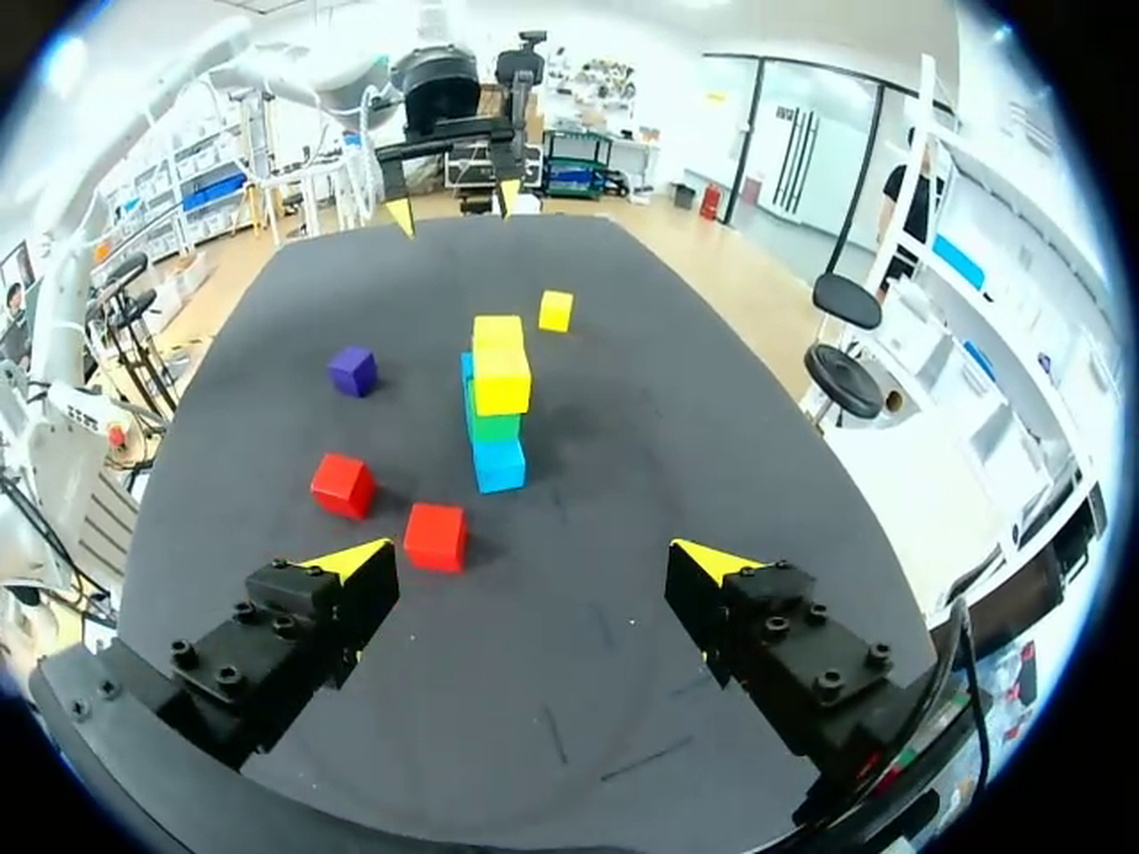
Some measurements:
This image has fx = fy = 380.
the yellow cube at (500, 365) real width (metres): 0.03
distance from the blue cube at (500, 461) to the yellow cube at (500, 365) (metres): 0.07
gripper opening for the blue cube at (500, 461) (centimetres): 3
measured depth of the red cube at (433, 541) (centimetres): 19
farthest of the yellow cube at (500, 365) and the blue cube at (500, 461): blue cube
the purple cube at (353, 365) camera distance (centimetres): 28
